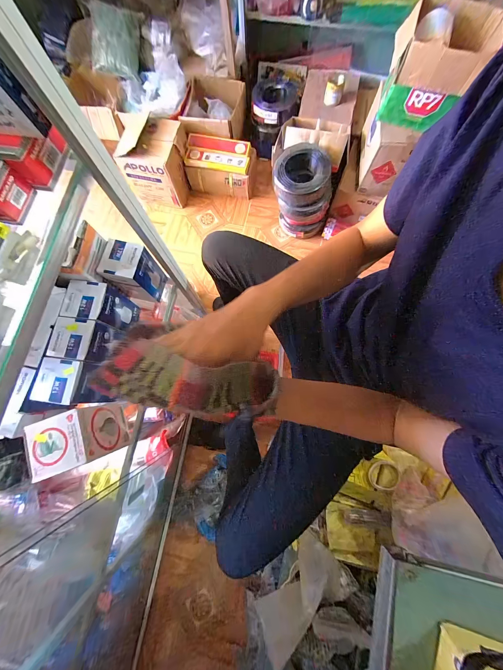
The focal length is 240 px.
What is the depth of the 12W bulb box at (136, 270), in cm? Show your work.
Edge pixels: (101, 256), (166, 282)
Actual size ≈ 17.5 cm
Size in pixels = √((166 − 101)² + (282 − 256)²) = 70 px
Distance from the camera = focal length × actual size ÷ size in pixels = 240 × 17.5 ÷ 70 = 60.0 cm
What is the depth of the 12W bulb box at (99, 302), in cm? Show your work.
Edge pixels: (64, 296), (139, 312)
Actual size ≈ 18.5 cm
Size in pixels = √((139 − 64)² + (312 − 296)²) = 77 px
Distance from the camera = focal length × actual size ÷ size in pixels = 240 × 18.5 ÷ 77 = 57.7 cm
